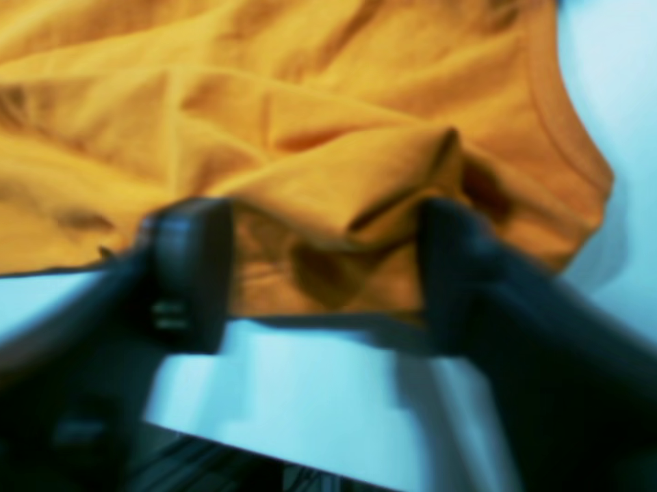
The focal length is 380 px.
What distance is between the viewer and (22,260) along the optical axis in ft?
0.633

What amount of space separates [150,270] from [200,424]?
12.0 centimetres

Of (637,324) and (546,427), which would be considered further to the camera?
(637,324)

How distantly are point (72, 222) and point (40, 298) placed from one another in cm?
4.4

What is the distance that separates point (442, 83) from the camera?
132 millimetres

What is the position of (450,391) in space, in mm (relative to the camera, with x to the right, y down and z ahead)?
(46, 55, 141)

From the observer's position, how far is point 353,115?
13.8 centimetres

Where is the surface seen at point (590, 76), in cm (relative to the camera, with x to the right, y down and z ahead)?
(9.3, -6.0, 13.4)

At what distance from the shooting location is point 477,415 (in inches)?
5.41

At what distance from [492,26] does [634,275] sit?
0.329 feet

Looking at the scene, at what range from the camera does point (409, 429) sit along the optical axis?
0.472ft

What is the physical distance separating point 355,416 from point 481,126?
0.387ft

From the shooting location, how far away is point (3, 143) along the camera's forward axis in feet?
0.656

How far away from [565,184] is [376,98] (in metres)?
0.071

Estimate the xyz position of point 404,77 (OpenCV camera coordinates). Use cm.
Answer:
(2.8, -6.2, 13.7)

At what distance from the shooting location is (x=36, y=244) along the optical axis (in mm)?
191

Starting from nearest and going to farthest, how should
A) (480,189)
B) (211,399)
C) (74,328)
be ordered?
(74,328) < (480,189) < (211,399)

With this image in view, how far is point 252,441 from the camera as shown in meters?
0.161

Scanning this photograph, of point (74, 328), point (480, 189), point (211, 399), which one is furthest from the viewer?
point (211, 399)

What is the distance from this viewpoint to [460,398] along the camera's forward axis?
14.0cm

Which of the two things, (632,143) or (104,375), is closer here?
(104,375)

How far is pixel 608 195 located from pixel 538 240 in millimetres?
35

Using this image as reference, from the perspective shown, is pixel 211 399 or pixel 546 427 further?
pixel 211 399
